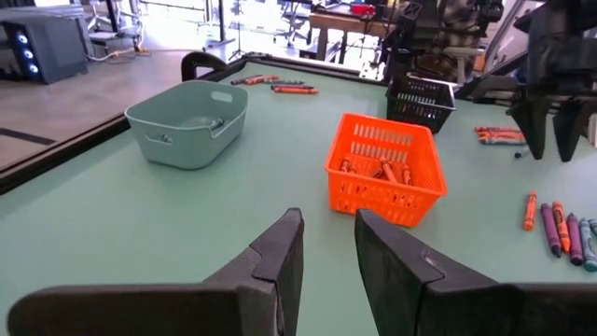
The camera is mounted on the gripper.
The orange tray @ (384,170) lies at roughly 0.389 meters from the camera.
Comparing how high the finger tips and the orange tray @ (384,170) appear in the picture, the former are lower.
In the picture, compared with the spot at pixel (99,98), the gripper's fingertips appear lower.
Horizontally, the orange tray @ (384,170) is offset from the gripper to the right.
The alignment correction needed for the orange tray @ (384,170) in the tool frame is 0.096 meters to the right and 0.077 meters down.
